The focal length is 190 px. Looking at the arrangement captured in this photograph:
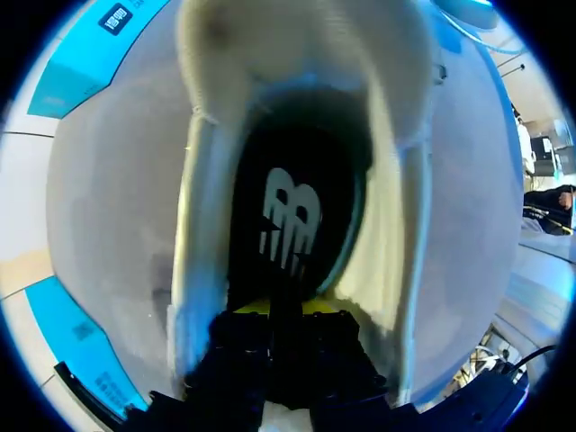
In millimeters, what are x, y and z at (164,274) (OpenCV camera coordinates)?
(-113, 49, 144)

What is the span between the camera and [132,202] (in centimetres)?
13.9

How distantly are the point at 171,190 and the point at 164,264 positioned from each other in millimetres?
67

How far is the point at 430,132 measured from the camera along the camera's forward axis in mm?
116

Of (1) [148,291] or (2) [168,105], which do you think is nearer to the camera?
(2) [168,105]

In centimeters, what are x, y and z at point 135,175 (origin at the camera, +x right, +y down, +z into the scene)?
(-14.4, -4.2, 13.6)

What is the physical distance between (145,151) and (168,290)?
0.132 metres

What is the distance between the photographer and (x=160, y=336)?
15.6 cm

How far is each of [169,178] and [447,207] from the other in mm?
240

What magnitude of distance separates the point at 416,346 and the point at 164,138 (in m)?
0.325

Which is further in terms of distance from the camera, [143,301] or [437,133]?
[143,301]

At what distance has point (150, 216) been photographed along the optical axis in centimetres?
13.9

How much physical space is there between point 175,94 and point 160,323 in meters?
0.234

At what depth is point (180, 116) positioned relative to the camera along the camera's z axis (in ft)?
0.420

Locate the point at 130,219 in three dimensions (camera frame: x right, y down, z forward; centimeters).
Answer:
(-15.3, -0.1, 14.1)

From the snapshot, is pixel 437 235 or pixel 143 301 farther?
pixel 143 301

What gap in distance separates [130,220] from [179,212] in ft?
0.219

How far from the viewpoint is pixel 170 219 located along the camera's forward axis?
0.138 meters

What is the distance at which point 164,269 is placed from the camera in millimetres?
144

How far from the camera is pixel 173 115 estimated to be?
128mm

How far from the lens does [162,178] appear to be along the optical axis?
13.5 centimetres
